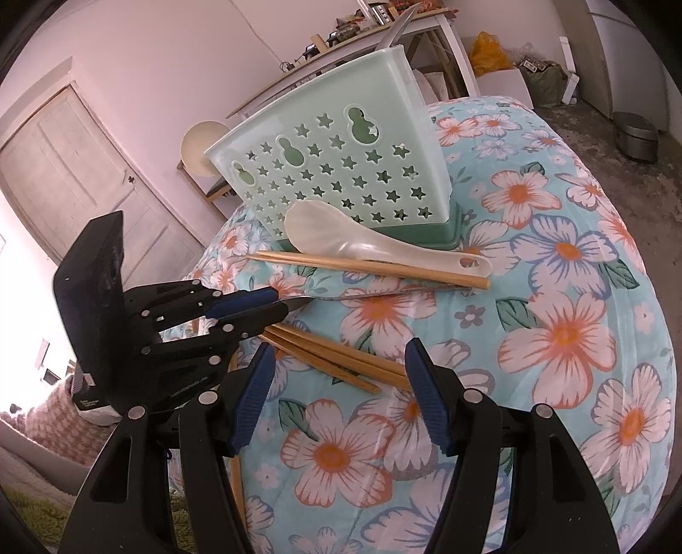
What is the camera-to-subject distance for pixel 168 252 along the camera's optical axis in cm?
158.0

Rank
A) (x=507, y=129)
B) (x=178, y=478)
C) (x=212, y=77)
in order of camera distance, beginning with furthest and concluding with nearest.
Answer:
(x=212, y=77) > (x=507, y=129) > (x=178, y=478)

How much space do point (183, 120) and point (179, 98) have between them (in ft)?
0.661

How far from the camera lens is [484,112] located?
0.253 metres

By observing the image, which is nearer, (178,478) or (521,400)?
(521,400)

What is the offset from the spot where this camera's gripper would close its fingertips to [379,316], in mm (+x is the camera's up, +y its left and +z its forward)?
(14, -26, 38)

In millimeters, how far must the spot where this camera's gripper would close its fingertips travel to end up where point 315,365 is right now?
37

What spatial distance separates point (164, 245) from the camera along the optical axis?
5.092ft

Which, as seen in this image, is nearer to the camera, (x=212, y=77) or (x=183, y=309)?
(x=183, y=309)

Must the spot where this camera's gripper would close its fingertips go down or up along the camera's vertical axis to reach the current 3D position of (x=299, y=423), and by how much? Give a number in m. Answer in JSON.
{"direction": "down", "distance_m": 0.049}

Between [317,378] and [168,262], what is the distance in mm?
1872

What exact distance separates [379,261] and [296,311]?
0.076 m

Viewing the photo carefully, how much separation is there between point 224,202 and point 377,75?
1759mm

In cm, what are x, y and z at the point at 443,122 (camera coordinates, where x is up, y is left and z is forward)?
(20.5, -13.5, 27.1)

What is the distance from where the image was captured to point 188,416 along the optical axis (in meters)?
0.062

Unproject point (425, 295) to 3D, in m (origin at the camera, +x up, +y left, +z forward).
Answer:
(-0.009, -0.056, 0.160)

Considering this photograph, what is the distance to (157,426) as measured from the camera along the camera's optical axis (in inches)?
2.38

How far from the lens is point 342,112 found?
0.129 metres

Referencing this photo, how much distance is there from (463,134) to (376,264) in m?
0.204

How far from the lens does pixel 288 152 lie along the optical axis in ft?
0.548

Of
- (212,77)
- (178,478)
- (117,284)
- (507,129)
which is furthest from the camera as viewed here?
(212,77)

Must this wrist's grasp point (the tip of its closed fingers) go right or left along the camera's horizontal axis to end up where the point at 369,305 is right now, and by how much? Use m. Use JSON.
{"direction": "right", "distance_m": 0.021}

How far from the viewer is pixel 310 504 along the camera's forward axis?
10.3cm

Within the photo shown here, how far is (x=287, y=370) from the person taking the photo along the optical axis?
172 mm

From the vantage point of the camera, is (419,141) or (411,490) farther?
(419,141)

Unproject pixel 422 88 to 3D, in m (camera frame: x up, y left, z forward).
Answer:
(1.063, -0.465, 1.095)

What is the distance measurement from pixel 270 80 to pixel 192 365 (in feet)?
8.382
